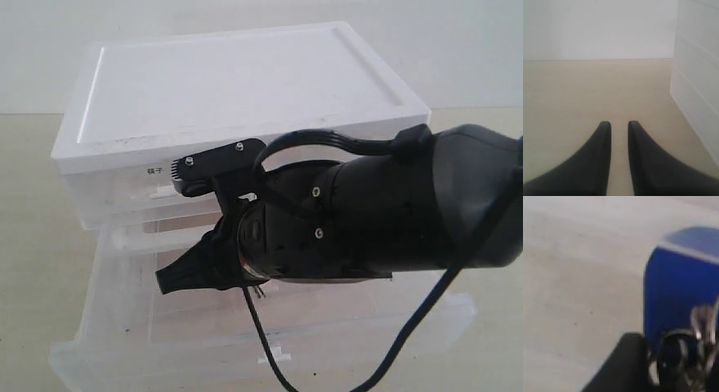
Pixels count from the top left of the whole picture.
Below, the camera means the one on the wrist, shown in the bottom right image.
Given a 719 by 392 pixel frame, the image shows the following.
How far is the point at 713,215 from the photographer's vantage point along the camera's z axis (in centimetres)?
22.5

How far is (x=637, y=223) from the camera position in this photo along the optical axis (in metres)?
0.23

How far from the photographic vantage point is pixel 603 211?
0.23 m

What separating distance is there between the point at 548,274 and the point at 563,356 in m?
0.04

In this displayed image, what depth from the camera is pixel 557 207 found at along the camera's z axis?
0.24 meters

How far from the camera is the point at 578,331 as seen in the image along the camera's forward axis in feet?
0.74

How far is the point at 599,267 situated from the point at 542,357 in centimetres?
4.6

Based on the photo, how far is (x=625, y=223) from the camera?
231mm

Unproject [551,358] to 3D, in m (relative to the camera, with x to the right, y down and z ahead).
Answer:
(-0.030, 0.028, 0.225)

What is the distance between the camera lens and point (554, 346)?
0.740 ft

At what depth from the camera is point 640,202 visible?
9.16 inches

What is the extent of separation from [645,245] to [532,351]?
0.07m

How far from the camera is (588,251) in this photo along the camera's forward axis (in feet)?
0.76

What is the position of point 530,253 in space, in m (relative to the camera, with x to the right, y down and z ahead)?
(-0.042, -0.019, 0.236)

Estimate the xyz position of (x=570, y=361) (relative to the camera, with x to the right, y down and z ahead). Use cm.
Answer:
(-2.1, 2.9, 22.3)

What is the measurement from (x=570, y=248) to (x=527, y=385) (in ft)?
0.20
